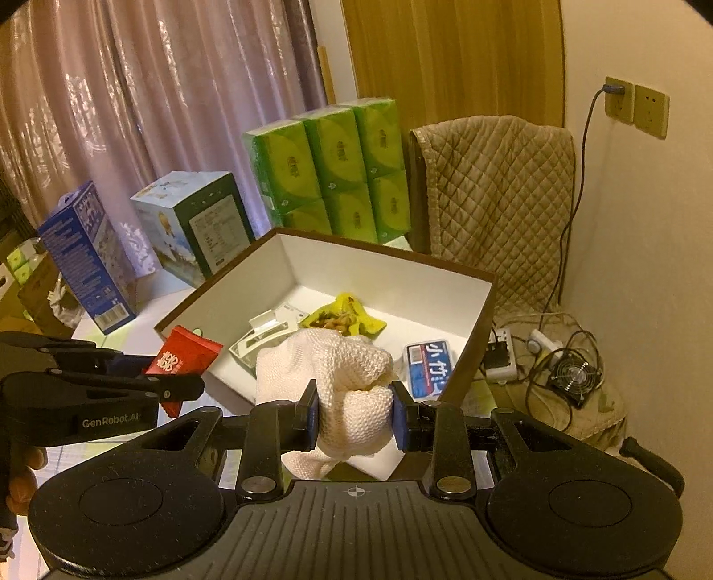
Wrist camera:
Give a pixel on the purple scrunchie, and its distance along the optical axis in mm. not found
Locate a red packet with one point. (185, 359)
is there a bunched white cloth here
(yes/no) yes
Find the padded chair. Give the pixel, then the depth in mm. (495, 200), 654 mm
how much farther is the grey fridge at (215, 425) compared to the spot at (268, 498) not in this picture
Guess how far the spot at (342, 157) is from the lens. ~485 mm
